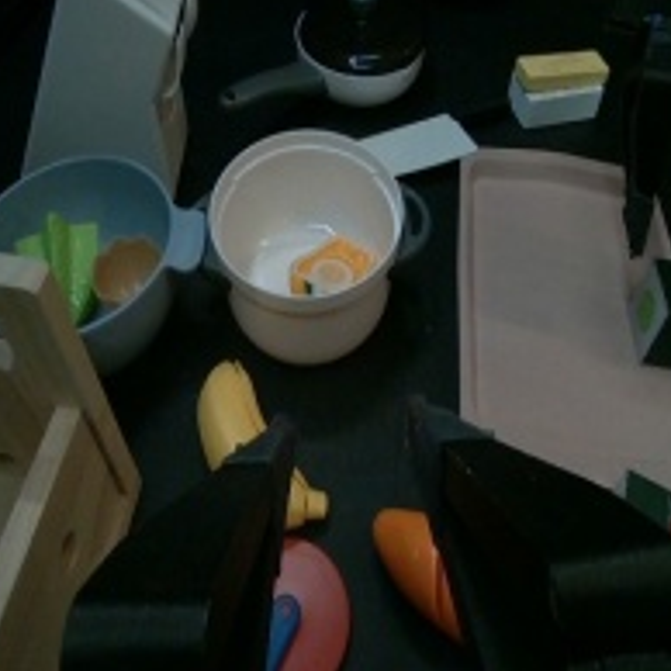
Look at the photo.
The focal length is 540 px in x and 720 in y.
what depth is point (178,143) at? about 45.0 cm
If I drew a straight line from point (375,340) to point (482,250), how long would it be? about 11.1 cm
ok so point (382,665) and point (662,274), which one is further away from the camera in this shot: point (662,274)
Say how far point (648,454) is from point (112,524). about 32.1 cm
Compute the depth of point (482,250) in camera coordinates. about 42.5 cm
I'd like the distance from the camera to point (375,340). about 38.1 cm
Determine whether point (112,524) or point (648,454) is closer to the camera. point (112,524)
